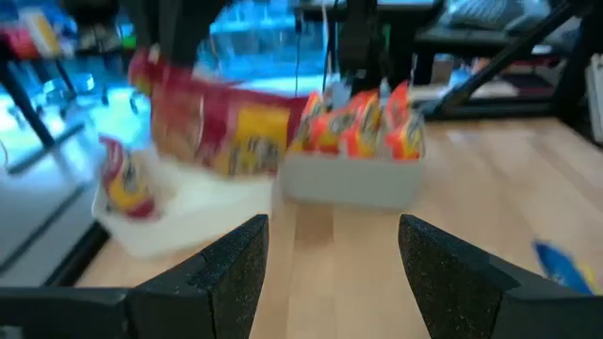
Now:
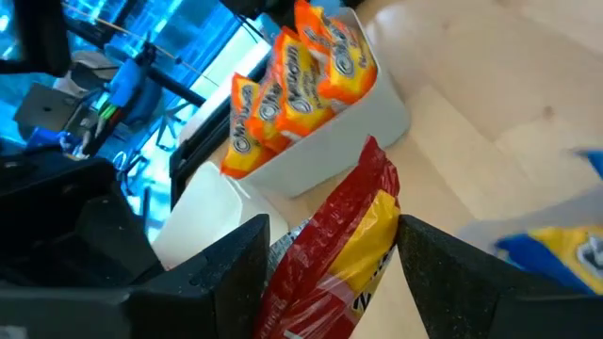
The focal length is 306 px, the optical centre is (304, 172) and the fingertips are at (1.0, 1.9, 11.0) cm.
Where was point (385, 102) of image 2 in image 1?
[412, 176]
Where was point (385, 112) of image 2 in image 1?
[406, 183]
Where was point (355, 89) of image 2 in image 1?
[405, 152]
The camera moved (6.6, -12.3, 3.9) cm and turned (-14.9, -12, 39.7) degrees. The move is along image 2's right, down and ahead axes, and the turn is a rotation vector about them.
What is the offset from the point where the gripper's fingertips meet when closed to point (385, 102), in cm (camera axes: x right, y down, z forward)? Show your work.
In image 1: (412, 176)
Lens distortion: small
With the camera's turn undone = (412, 176) rotated by (14.9, 12, -39.7) degrees = (439, -10)
Parallax in y = -10 - 102 = -112 px
Pixels from centre = -10 - 172 = -182 px
Depth = (focal length * move down - pixels from centre * move ahead) / parallax = (306 * (-12.3) - (-182) * 3.9) / (-112) = (-3763.8 - (-709.8)) / (-112) = -3054 / (-112) = 27.3 cm
Right of the camera = (x - centre x) * depth / focal length = (385 - 304) * 27.3 / 306 = 7.2 cm
Down from the camera = (y - centre y) * depth / focal length = (102 - 172) * 27.3 / 306 = -6.2 cm
Offset = (right, down, depth) - fingertips = (7.2, -6.2, 27.3) - (1.0, 1.9, 11.0) = (6.2, -8.1, 16.3) cm
If I closed now, would that point be between the fingertips? no
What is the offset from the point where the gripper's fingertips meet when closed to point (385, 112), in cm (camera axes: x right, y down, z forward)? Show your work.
In image 1: (406, 183)
Lens distortion: small
With the camera's turn undone = (406, 183) rotated by (14.9, 12, -39.7) degrees = (438, 2)
Parallax in y = 2 - 112 = -110 px
Pixels from centre = 2 - 172 = -170 px
Depth = (focal length * move down - pixels from centre * move ahead) / parallax = (306 * (-12.3) - (-170) * 3.9) / (-110) = (-3763.8 - (-663)) / (-110) = -3100.8 / (-110) = 28.2 cm
Right of the camera = (x - centre x) * depth / focal length = (385 - 304) * 28.2 / 306 = 7.5 cm
Down from the camera = (y - centre y) * depth / focal length = (112 - 172) * 28.2 / 306 = -5.5 cm
Offset = (right, down, depth) - fingertips = (7.5, -5.5, 28.2) - (1.0, 1.9, 11.0) = (6.5, -7.4, 17.2) cm
If I closed now, would that point be between the fingertips? no
